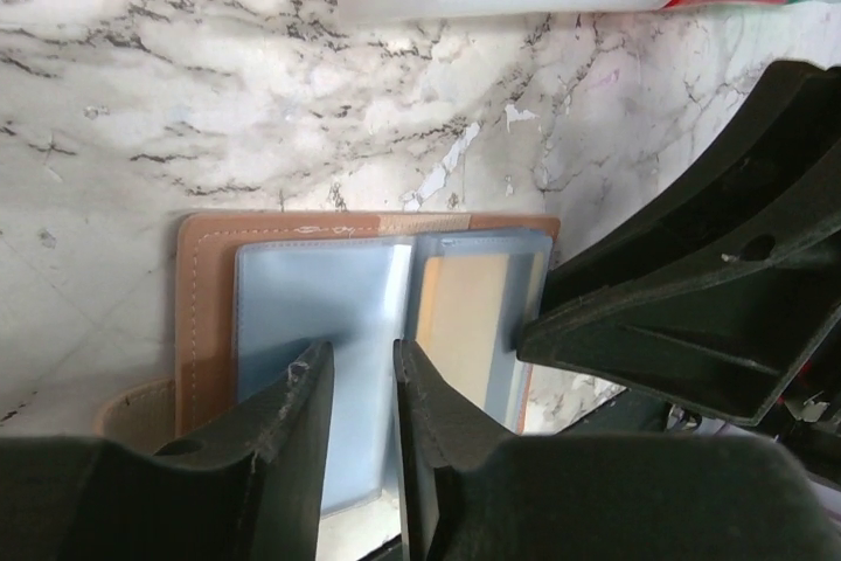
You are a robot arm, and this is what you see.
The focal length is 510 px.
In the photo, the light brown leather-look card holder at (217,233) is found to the left of the gripper.
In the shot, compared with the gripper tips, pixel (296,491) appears lower.
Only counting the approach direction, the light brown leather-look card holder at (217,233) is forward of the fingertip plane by 0.2 in.
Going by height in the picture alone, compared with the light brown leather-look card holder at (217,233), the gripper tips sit lower.
